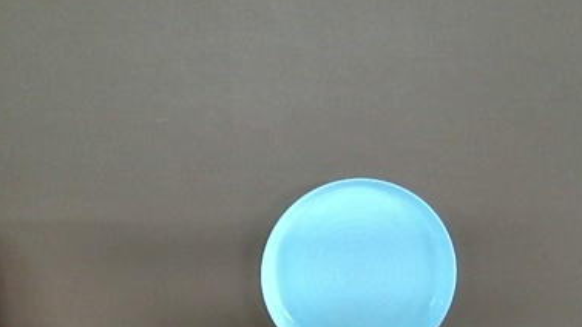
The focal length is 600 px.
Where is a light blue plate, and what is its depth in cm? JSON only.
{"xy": [360, 273], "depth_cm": 57.4}
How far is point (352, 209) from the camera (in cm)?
56.3
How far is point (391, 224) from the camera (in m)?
0.566
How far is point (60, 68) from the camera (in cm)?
54.4
